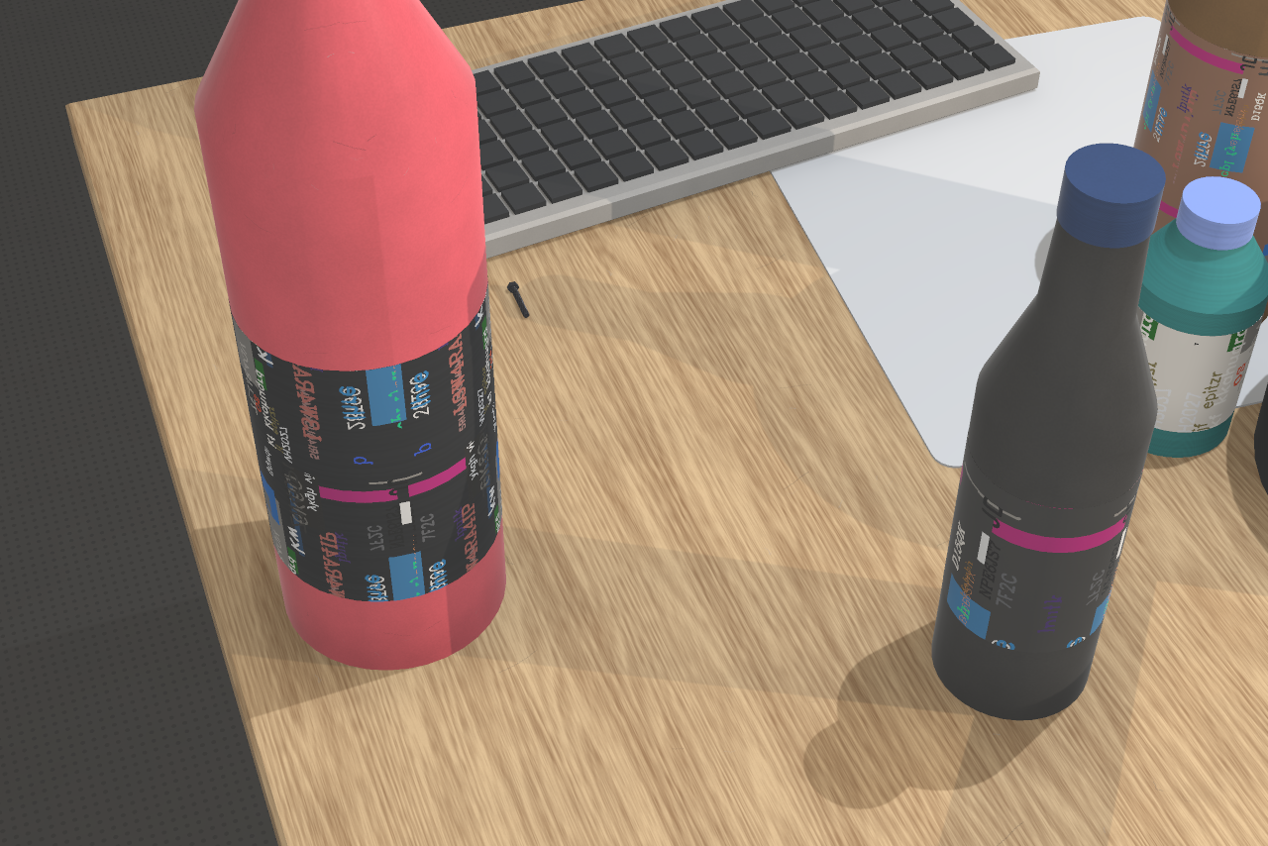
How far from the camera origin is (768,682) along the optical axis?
0.747 metres

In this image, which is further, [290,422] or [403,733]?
[403,733]

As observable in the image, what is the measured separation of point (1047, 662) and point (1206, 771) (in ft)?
0.237

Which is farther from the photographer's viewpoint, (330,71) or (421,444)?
(421,444)

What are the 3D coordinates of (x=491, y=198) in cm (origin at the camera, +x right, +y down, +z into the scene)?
(-6.7, -10.6, 92.9)

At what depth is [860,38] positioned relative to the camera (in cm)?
102.8

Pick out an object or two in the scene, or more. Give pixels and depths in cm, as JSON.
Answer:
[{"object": "bottle", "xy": [1054, 455], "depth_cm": 63.9}, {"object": "keyboard", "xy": [718, 103], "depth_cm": 98.5}]

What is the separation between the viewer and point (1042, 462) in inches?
25.29

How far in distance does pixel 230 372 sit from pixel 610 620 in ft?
0.721

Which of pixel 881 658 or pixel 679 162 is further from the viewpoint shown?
pixel 679 162

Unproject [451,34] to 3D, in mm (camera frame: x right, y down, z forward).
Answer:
(-98, -209, 1061)

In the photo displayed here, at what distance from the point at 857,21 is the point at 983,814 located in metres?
0.486

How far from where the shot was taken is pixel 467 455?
695 mm

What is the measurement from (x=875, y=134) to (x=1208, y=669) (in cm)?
34.9

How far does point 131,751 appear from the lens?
5.193 ft

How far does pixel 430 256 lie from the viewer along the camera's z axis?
0.623 m

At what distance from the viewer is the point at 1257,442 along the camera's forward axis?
0.830 metres

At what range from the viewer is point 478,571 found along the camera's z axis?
740mm
